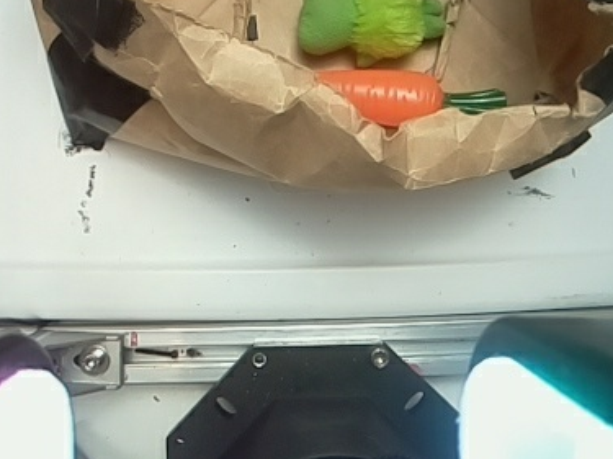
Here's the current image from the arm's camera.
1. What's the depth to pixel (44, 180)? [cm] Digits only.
27.9
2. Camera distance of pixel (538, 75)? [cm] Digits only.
30.0
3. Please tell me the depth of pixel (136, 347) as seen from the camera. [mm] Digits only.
289
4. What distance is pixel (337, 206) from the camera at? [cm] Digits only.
29.3
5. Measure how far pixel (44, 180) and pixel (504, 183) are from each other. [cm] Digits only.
24.9
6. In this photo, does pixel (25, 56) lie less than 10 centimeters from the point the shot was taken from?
no
